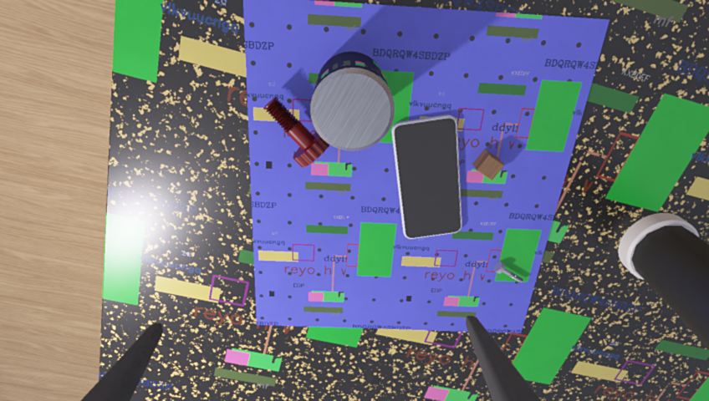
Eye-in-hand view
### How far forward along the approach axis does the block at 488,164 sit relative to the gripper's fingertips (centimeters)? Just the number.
35.0

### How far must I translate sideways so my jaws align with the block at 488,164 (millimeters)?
176 to the right

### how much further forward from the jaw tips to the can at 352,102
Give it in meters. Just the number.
0.263

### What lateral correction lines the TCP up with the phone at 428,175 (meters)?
0.112 to the right

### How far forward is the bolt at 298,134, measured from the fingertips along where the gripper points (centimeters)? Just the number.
34.1

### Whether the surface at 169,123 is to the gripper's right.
nope

